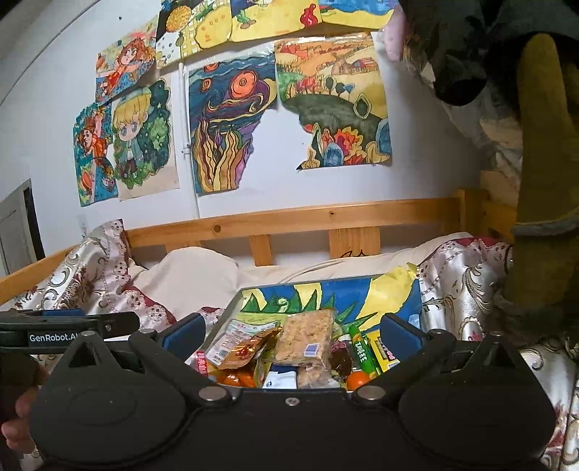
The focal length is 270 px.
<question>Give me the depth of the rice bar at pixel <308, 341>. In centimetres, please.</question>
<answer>34.7</answer>
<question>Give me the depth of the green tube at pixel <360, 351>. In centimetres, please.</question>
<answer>35.2</answer>
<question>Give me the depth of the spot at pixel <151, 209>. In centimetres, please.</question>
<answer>75.4</answer>
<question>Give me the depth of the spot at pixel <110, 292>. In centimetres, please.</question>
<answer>53.8</answer>
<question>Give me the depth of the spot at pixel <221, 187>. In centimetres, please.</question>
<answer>70.1</answer>
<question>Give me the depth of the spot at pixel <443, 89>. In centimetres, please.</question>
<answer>25.4</answer>
